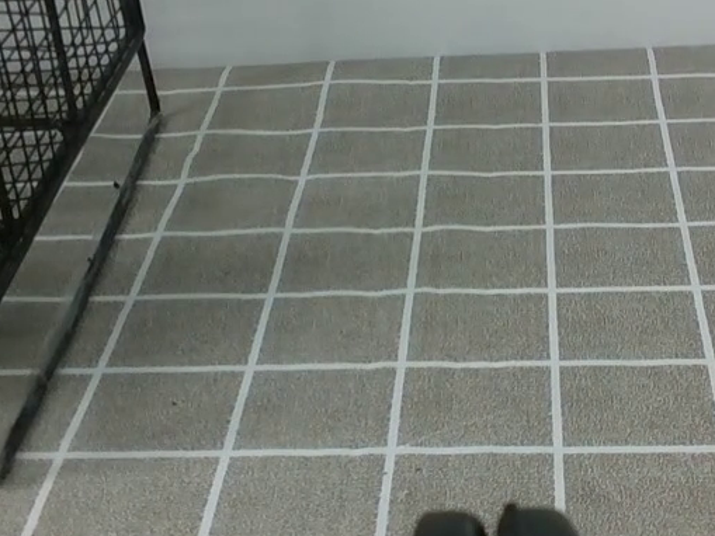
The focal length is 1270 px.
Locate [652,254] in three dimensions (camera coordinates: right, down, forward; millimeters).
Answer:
(104, -5, 443)

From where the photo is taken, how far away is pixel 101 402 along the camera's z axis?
0.403m

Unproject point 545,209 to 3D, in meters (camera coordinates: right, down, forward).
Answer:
(0.071, -0.022, 0.475)

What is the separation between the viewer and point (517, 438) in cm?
36.9

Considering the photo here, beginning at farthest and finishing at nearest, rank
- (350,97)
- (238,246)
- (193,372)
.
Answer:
1. (350,97)
2. (238,246)
3. (193,372)

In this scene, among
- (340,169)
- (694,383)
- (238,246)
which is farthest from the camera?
(340,169)

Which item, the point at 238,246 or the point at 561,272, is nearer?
the point at 561,272

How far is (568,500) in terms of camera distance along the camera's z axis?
1.132 feet

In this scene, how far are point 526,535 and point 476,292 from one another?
32.7cm

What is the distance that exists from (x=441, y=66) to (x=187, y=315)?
209mm

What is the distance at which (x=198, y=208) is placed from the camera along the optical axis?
49.9 centimetres

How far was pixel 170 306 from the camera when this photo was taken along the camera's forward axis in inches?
17.47

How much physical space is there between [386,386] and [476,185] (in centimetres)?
12.6

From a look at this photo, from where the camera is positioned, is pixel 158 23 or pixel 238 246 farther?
pixel 158 23

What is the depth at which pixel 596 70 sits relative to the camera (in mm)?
571

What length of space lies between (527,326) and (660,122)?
0.501 ft

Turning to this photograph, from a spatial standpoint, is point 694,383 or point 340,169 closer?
point 694,383

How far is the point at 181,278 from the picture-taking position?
45.9 centimetres

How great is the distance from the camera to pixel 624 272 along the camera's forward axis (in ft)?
1.424

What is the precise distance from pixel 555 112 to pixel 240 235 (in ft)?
0.496

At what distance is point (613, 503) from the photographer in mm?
342

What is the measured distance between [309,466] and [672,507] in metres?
0.103

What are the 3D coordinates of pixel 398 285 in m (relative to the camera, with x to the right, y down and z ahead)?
(0.014, 0.006, 0.442)
